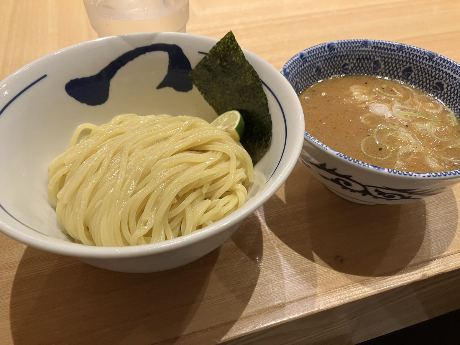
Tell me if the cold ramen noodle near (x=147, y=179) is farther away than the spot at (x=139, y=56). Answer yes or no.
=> no
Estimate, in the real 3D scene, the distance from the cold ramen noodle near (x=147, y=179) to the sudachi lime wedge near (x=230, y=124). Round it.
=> approx. 0.08 metres
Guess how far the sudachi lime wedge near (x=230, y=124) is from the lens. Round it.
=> approx. 0.34 metres
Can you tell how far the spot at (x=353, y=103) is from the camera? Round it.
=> approx. 0.38 metres
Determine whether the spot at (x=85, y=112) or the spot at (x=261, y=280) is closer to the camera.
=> the spot at (x=261, y=280)
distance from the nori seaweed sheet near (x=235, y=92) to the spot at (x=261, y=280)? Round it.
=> approx. 0.14 metres
